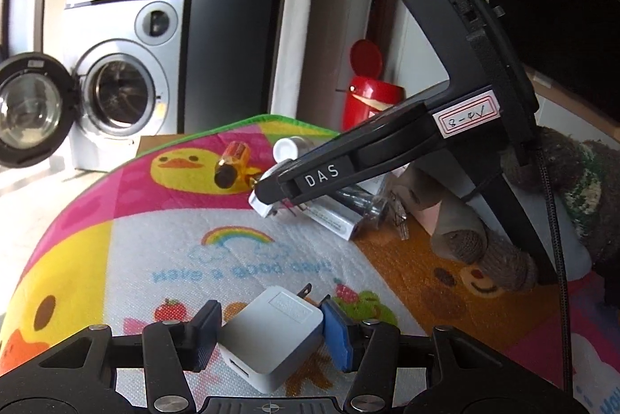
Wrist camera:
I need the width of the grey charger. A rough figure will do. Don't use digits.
four centimetres
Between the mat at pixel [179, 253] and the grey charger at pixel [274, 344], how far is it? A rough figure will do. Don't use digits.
twelve centimetres
